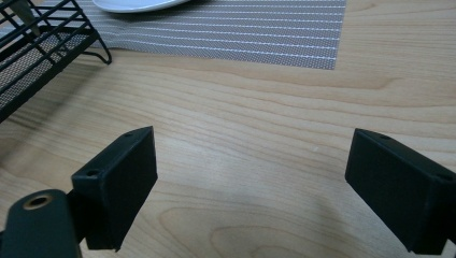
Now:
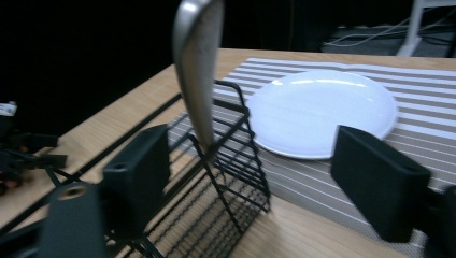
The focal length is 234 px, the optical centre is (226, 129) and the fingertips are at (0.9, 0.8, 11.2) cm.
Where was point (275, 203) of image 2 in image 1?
[119, 56]
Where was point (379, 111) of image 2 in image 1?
out of view
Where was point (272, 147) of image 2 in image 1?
[111, 7]
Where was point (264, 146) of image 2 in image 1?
[104, 8]
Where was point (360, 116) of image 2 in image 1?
out of view
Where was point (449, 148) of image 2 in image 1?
out of view
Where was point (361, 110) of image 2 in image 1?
out of view
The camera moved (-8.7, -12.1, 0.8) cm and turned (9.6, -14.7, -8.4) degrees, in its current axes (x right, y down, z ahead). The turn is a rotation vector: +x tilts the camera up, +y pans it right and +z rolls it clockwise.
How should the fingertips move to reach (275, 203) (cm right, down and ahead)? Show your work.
Match in image 1: (119, 56)
Lens distortion: small
With the camera's turn undone = (119, 56) rotated by (-9.6, 14.7, 8.4) degrees = (195, 92)
Parallax in y = 92 − 203 = -111 px
Pixels from centre = 92 − 129 = -37 px
Depth = (focal length × move down − pixels from centre × move ahead) ÷ parallax = (234 × (-12.1) − (-37) × 0.8) ÷ (-111) = (-2831.4 − (-29.6)) ÷ (-111) = -2801.8 ÷ (-111) = 25.2 cm
Right of the camera = (x − centre x) × depth ÷ focal length = (275 − 226) × 25.2 ÷ 234 = 5.3 cm
Down from the camera = (y − centre y) × depth ÷ focal length = (203 − 129) × 25.2 ÷ 234 = 8.0 cm
From the fingertips = (right, down, depth) − fingertips = (5.3, 8.0, 25.2) − (0.9, 0.8, 11.2) = (4.4, 7.2, 14.0) cm
Between the fingers? no
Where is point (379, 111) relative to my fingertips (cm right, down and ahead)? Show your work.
Match in image 1: out of view, so can't triangulate
Depth by eye ≈ 29.5 cm
Right of the camera = (x − centre x) × depth ÷ focal length = (379 − 226) × 29.5 ÷ 234 = 19.3 cm
Down from the camera = (y − centre y) × depth ÷ focal length = (111 − 129) × 29.5 ÷ 234 = -2.3 cm
From the fingertips = (right, down, depth) − fingertips = (19.3, -2.3, 29.5) − (0.9, 0.8, 11.2) = (18.4, -3.1, 18.3) cm
Between the fingers? no
